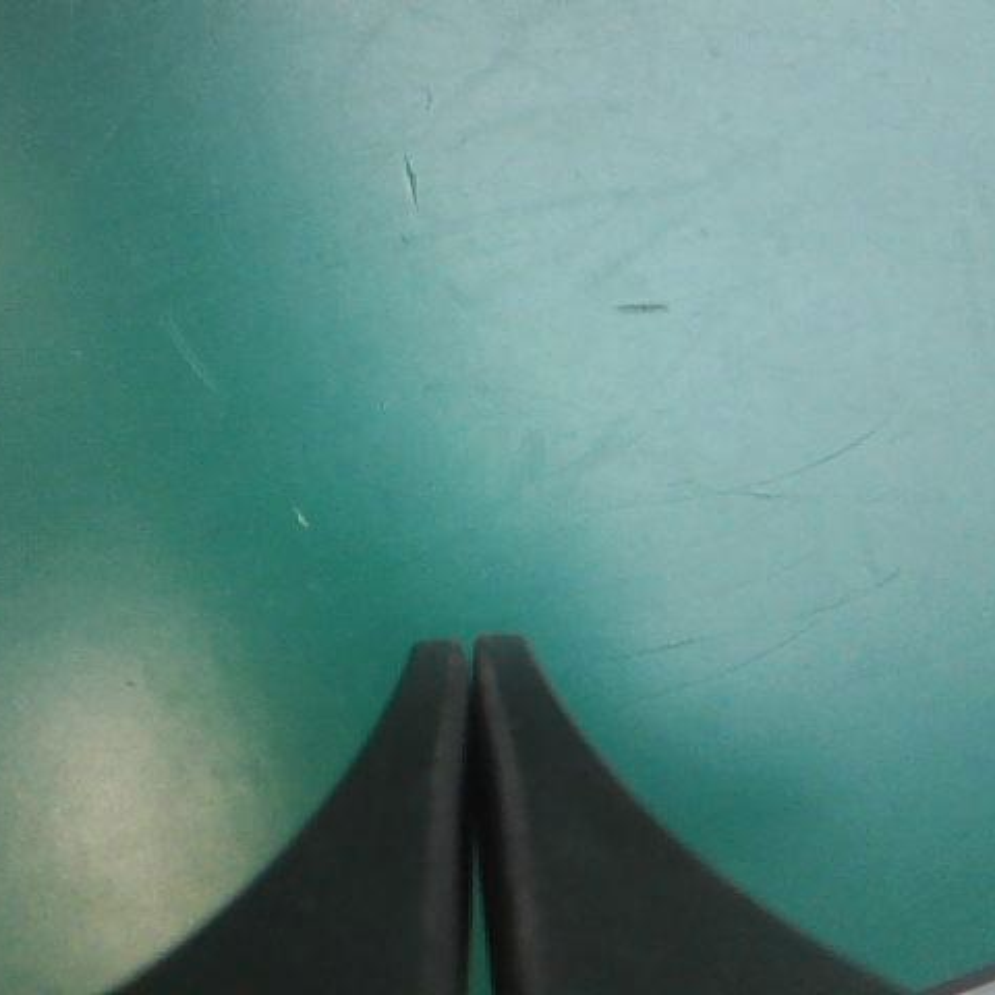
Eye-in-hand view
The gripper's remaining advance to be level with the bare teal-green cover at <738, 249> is 88 millimeters.
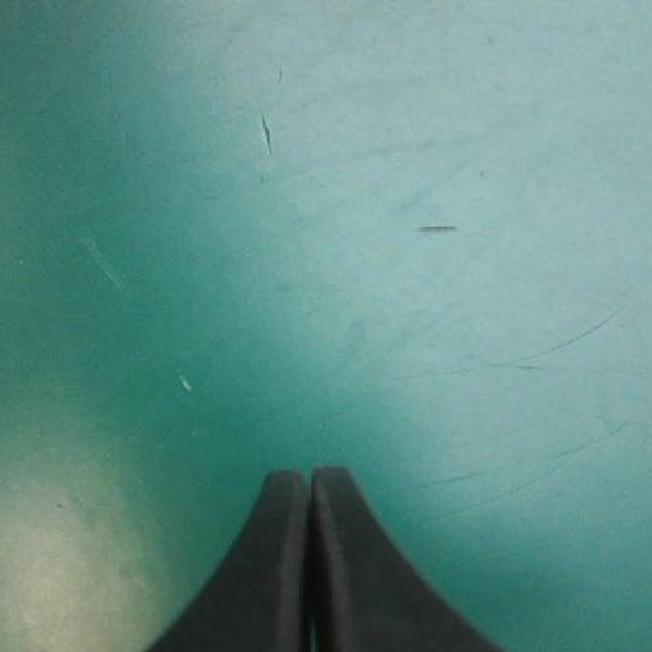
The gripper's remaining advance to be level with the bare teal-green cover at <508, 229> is 83 millimeters.
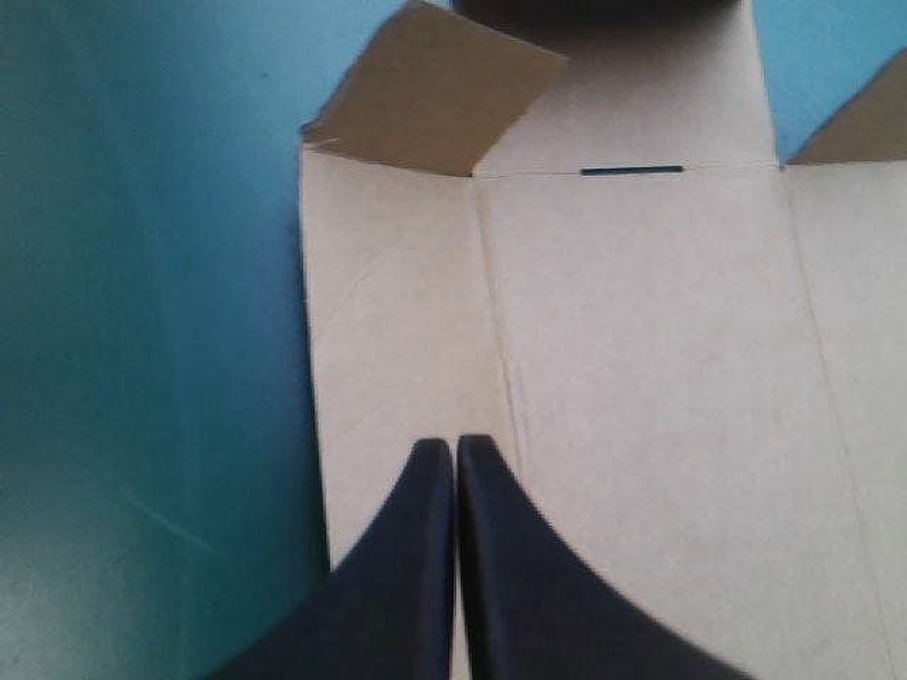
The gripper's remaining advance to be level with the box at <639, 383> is 220 millimeters.
